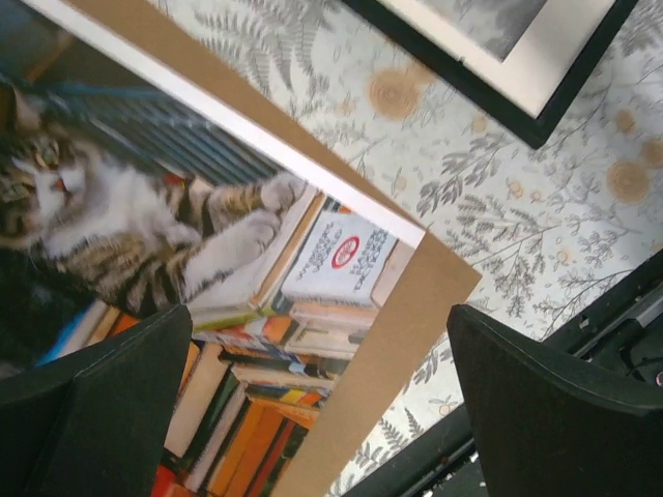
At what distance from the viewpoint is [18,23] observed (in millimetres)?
335

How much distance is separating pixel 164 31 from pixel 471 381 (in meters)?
0.353

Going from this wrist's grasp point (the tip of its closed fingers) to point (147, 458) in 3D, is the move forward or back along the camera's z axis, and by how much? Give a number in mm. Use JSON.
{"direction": "back", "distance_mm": 39}

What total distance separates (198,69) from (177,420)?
26.5 cm

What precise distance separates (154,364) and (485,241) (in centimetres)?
30.2

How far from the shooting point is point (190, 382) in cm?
31.2

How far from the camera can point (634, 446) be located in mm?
61

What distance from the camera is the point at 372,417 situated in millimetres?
325

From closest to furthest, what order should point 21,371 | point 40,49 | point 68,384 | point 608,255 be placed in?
point 68,384
point 21,371
point 40,49
point 608,255

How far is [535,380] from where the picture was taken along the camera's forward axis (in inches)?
3.50

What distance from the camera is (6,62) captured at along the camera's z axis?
0.329 m

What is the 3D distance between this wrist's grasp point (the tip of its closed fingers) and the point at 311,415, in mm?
197

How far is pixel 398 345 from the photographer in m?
0.336

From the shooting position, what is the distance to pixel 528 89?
38.1 cm

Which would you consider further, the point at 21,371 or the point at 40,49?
the point at 40,49

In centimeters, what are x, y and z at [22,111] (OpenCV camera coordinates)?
(-22.9, -10.1, 32.5)

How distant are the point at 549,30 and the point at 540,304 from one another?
0.810 ft

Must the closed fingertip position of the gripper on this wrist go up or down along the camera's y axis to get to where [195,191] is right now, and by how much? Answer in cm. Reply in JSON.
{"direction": "up", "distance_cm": 6.3}

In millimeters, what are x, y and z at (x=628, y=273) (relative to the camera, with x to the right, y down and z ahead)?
(251, 22, 375)

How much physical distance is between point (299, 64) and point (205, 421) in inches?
11.19

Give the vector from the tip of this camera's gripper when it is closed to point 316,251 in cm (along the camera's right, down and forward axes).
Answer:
(-0.8, -1.8, 19.0)

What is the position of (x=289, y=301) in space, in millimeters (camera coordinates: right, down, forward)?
(-31, 40, 330)

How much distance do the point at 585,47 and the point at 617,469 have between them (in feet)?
1.426

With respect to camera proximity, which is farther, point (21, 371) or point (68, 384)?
point (21, 371)

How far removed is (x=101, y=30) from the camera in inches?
13.52

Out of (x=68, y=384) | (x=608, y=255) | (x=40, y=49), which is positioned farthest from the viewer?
(x=608, y=255)
